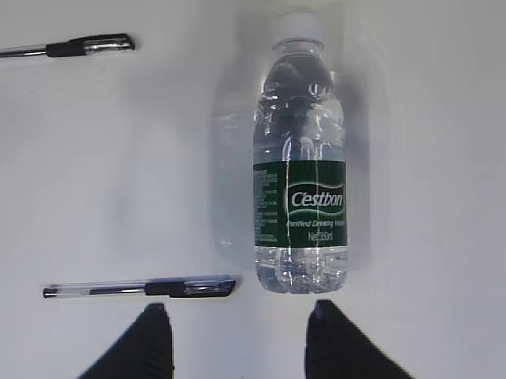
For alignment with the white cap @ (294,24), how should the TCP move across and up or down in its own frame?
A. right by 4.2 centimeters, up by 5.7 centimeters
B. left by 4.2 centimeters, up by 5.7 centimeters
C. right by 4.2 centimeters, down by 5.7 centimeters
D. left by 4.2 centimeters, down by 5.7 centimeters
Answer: A
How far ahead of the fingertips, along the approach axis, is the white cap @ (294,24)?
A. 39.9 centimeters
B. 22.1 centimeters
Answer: B
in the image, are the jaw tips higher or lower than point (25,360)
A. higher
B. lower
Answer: A
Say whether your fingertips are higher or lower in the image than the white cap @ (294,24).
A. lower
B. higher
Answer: A
